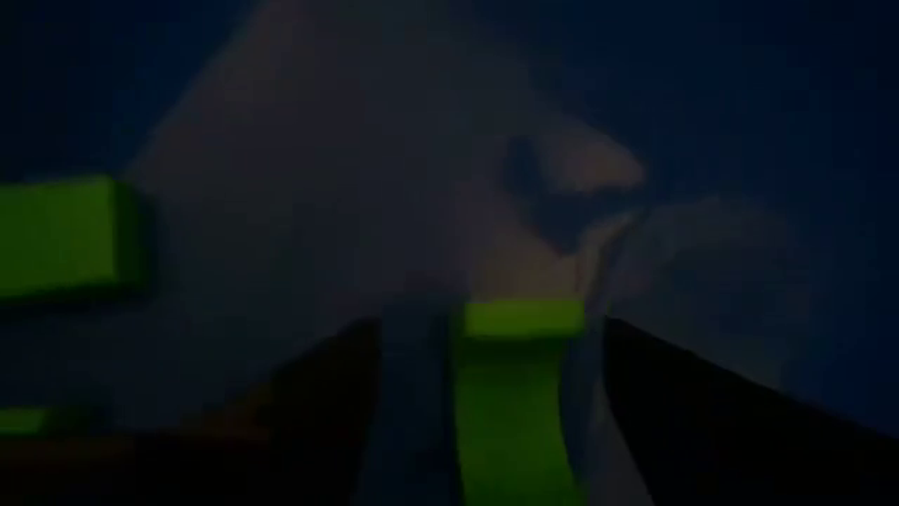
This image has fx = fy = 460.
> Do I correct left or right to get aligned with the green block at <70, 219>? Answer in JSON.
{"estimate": "left"}
